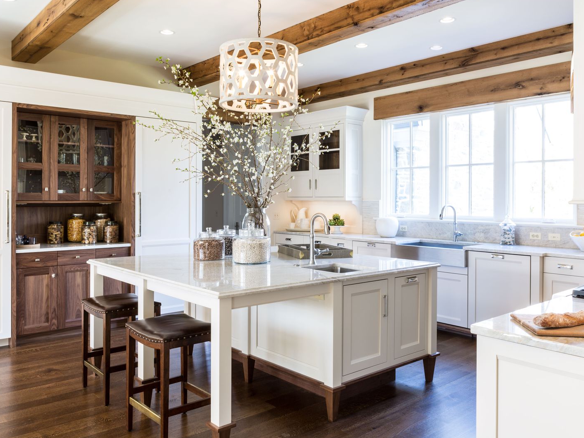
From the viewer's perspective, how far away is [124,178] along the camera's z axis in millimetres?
5123

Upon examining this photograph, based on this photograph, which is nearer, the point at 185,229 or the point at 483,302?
the point at 483,302

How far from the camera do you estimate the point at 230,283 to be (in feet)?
8.35

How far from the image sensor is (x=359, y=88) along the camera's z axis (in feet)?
19.7

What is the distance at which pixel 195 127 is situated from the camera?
553 centimetres

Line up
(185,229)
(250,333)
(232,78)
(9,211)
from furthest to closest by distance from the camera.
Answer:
(185,229) → (9,211) → (250,333) → (232,78)

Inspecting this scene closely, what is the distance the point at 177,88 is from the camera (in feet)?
19.5

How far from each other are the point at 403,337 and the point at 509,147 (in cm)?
269

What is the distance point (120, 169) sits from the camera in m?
5.17

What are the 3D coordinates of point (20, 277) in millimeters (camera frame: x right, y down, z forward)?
(-2537, 546, 4412)

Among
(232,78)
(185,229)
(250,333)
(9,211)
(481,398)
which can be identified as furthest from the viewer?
(185,229)

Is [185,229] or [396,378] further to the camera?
[185,229]

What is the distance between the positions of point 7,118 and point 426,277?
12.7ft

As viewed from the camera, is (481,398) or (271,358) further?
(271,358)

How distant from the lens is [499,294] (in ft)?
14.7

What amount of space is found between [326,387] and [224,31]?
10.5ft

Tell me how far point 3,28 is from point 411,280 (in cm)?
424

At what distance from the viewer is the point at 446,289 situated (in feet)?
16.2

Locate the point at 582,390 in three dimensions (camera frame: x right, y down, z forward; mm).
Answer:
(879, 517, 1493)

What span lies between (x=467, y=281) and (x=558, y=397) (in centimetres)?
331

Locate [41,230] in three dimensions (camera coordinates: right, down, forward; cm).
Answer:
(-265, 12, 499)

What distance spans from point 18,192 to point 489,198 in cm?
481

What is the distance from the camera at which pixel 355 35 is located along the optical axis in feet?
14.0
